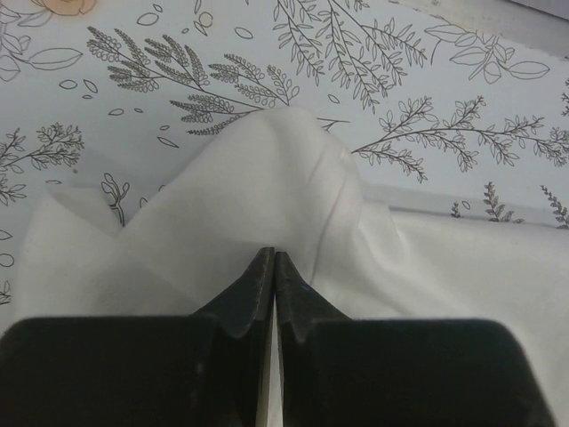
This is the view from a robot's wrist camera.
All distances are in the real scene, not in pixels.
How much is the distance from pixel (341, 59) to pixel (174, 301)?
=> Approximately 12.5 cm.
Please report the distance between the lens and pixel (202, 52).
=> 14.6 cm or so.
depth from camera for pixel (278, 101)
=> 15.1 cm or so.
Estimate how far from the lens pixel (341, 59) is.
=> Depth: 15.3 cm.
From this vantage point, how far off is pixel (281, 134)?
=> It's 13.7 cm away.
